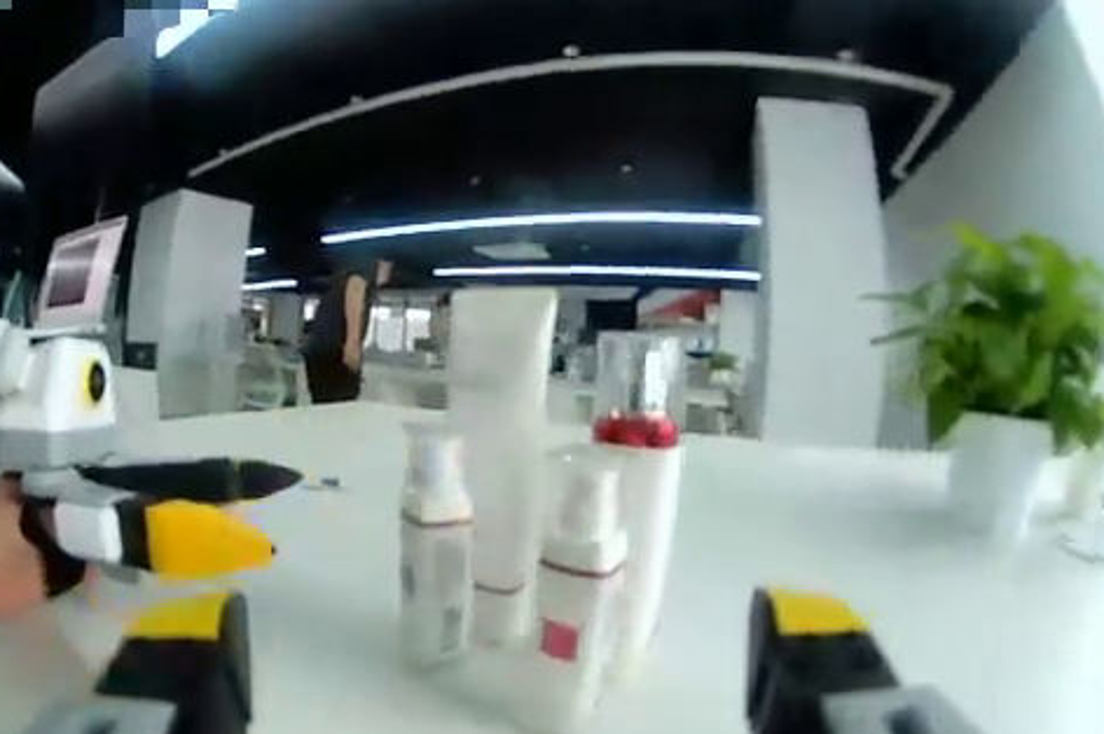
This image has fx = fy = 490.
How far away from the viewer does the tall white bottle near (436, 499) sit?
20.1 centimetres
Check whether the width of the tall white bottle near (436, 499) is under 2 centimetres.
no
